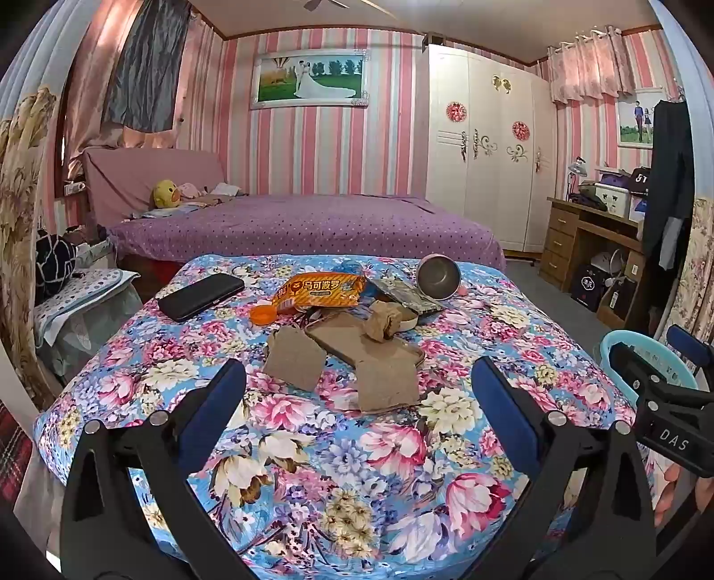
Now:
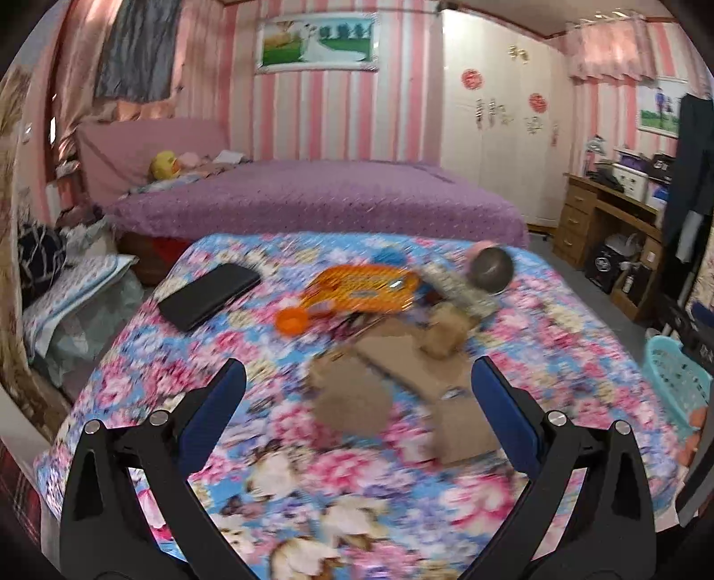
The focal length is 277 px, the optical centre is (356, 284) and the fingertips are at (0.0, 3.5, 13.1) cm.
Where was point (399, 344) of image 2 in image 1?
[347, 332]
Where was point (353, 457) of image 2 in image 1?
[289, 399]
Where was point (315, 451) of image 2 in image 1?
[261, 393]
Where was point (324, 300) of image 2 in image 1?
[288, 299]
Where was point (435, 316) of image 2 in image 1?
[371, 308]
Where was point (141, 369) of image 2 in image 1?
[142, 344]
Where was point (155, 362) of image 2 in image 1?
[153, 339]
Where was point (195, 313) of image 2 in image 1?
[189, 307]
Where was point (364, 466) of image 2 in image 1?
[297, 406]
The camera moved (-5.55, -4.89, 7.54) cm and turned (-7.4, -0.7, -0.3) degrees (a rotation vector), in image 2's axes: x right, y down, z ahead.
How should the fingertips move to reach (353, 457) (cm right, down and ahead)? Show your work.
Match in image 1: (289, 399)
Lens distortion: too large to triangulate
Depth by eye: about 16.9 cm
Right of the camera: about -0.2 cm
Down from the camera: about 12.3 cm
From the fingertips = (right, down, depth) - fingertips = (-0.2, 12.3, 16.9) - (0.0, 3.5, 13.1) = (-0.2, 8.8, 3.8) cm
Between the fingers? no
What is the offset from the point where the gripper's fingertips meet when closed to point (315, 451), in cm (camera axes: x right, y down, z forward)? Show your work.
Match in image 1: (261, 393)
Lens distortion: too large to triangulate
Depth by eye: about 17.0 cm
Right of the camera: about -2.9 cm
Down from the camera: about 12.0 cm
From the fingertips = (right, down, depth) - fingertips = (-2.9, 12.0, 17.0) - (0.0, 3.5, 13.1) = (-2.9, 8.5, 3.9) cm
Between the fingers? no
